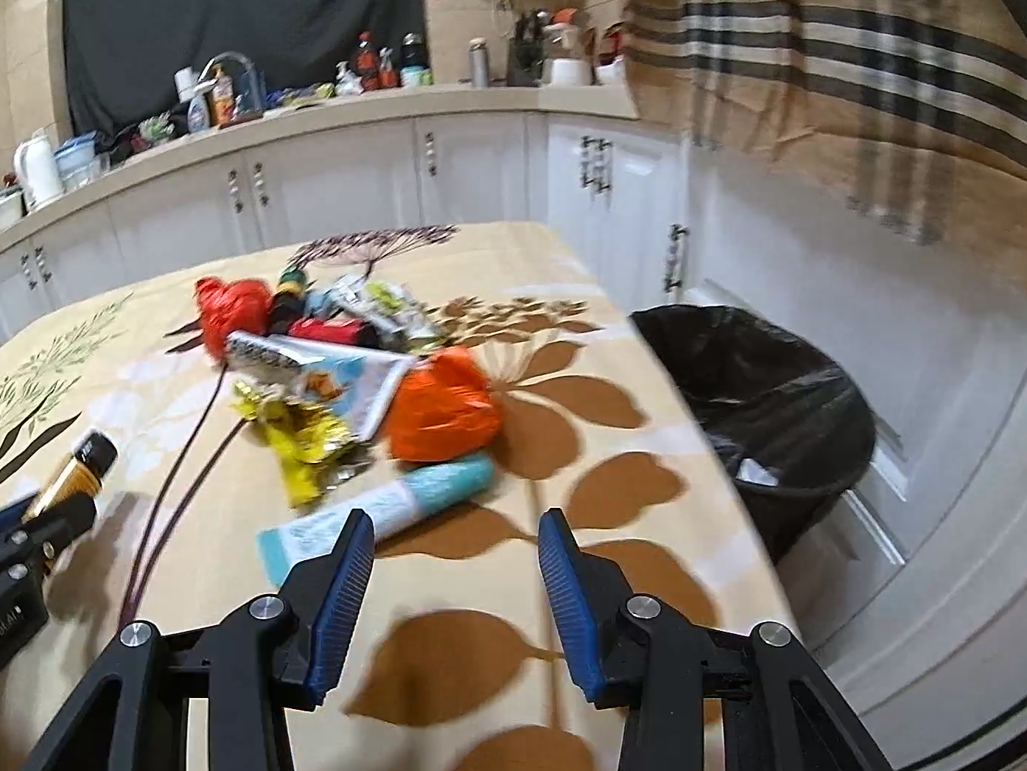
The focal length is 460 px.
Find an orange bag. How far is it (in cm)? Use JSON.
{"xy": [445, 405], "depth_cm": 16.4}
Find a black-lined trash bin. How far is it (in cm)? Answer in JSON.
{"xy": [765, 405], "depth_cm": 40.0}
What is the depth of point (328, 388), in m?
0.201
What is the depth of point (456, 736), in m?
0.101
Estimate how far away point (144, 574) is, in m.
0.144
